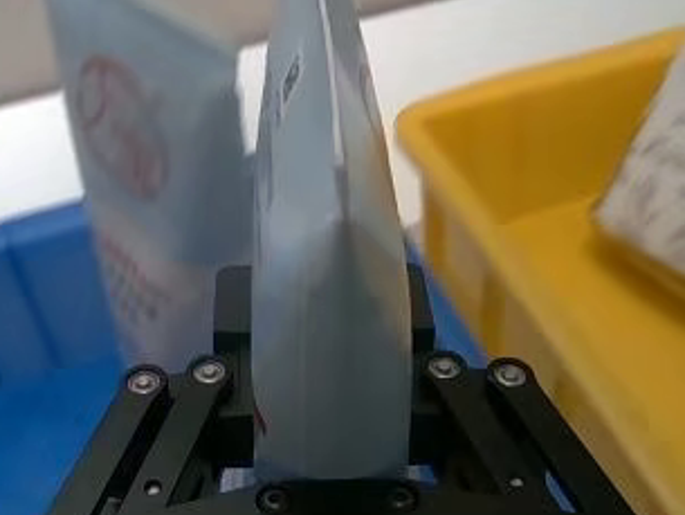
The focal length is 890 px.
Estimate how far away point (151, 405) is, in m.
0.145
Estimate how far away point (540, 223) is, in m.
0.377
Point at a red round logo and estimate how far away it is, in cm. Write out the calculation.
Location: (122, 138)
Opposite edges: (87, 61), (154, 196)
Span in the image = √((154 − 87)² + (196 − 61)²) = 151 px
Real span ≈ 3.9 cm
Depth = focal length × real span ÷ span in the image = 890 × 3.9 ÷ 151 = 23.0 cm
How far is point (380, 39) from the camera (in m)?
0.529
